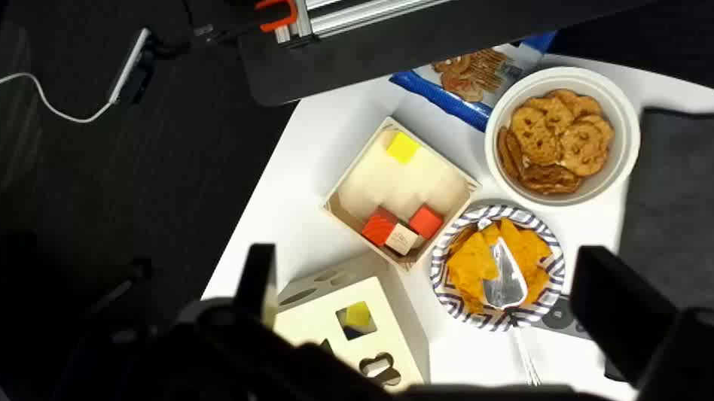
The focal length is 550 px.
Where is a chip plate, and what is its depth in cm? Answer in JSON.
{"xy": [554, 262], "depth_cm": 63.7}
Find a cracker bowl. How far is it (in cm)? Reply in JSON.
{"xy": [626, 138], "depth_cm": 58.9}
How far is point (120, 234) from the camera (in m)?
1.584
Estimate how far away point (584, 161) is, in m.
0.615
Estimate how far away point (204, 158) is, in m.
1.500
